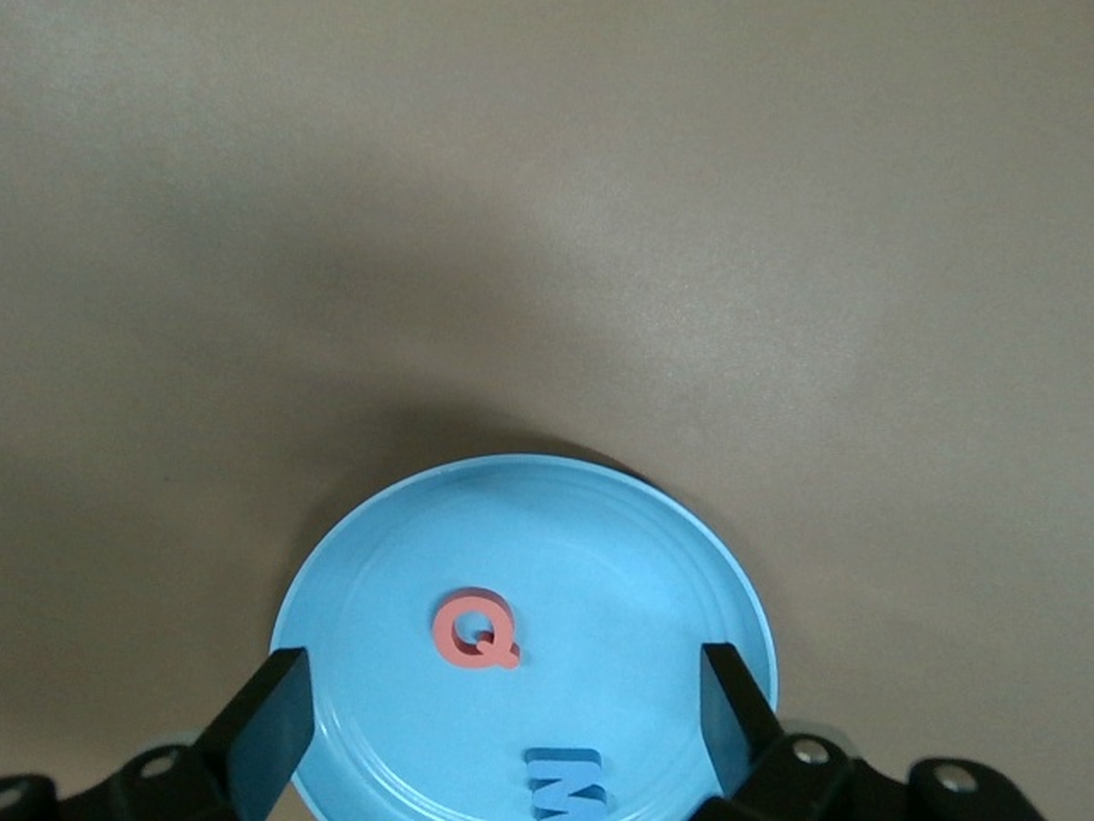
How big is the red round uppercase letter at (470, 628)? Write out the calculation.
Real size ≈ 3.2 cm
Edge pixels: (433, 628), (513, 628)
Apparent size = 513 − 433 = 80 px
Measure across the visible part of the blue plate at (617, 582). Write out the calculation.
Real size ≈ 18.7 cm
Edge pixels: (274, 637), (770, 637)
Apparent size = 770 − 274 = 496 px
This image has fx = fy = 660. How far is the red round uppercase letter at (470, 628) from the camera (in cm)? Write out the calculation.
Distance from the camera = focal length × real size ÷ apparent size = 660 × 3.2 ÷ 80 = 26.4 cm
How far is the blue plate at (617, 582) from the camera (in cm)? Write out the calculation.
Distance from the camera = focal length × real size ÷ apparent size = 660 × 18.7 ÷ 496 = 24.9 cm
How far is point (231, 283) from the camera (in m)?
0.25
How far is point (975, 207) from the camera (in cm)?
24.6
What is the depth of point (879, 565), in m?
0.27
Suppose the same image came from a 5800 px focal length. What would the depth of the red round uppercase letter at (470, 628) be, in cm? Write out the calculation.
Distance from the camera = focal length × real size ÷ apparent size = 5800 × 3.2 ÷ 80 = 232.0 cm
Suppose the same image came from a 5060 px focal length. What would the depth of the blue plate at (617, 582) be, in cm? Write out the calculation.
Distance from the camera = focal length × real size ÷ apparent size = 5060 × 18.7 ÷ 496 = 190.8 cm
